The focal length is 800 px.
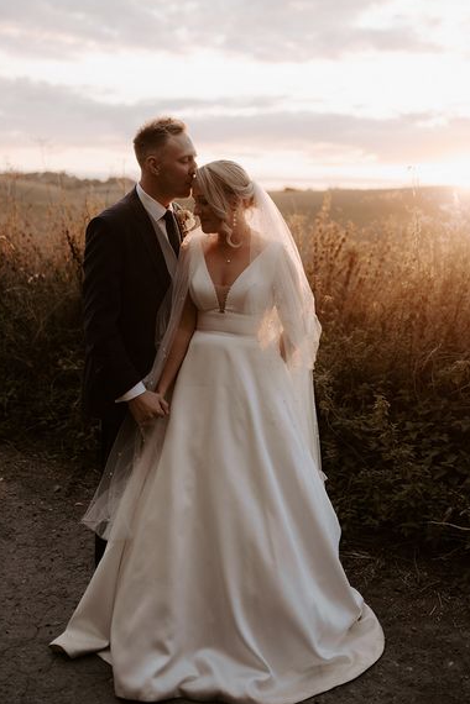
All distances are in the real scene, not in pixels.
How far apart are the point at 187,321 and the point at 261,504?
900mm

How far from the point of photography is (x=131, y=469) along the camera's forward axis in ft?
12.3

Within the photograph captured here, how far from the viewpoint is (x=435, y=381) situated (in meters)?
5.11

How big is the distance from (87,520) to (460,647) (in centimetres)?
185

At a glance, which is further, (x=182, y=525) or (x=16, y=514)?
(x=16, y=514)

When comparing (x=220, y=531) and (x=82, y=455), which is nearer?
(x=220, y=531)

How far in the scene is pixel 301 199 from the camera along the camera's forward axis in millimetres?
32815

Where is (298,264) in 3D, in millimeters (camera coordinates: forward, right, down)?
(3692, 294, -402)

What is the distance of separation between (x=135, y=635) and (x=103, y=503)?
69 cm

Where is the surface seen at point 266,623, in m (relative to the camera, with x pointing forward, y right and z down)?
(3.37, 0.13, 1.14)

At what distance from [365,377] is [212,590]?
245cm

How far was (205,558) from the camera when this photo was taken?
3.41 m

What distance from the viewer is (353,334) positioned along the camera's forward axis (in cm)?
562

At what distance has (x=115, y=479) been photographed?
12.5ft

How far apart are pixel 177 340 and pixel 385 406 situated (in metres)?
1.72

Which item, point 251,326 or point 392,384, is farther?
point 392,384

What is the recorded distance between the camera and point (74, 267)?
24.3 ft

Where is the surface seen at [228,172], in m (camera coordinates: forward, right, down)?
(3.46, -0.03, -0.78)

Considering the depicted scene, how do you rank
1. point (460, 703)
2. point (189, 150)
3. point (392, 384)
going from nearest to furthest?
point (460, 703) → point (189, 150) → point (392, 384)

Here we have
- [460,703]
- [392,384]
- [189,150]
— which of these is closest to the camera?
[460,703]

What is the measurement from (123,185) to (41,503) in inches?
165

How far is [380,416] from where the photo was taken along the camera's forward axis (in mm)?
4808

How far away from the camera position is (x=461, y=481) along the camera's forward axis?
15.3ft
